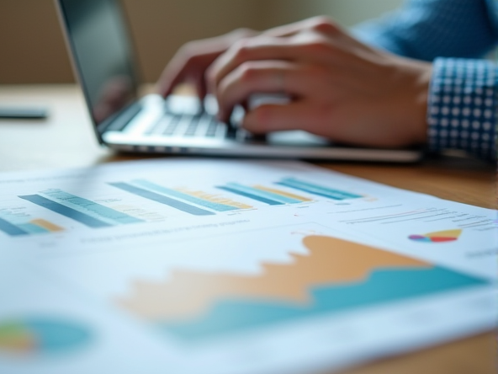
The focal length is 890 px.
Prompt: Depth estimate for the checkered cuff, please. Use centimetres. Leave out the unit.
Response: 79.8

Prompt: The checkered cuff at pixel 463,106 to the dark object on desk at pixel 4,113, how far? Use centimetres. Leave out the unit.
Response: 53.8

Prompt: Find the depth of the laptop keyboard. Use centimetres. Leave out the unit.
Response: 91.2

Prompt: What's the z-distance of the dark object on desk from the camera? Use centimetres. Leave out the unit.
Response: 105.9

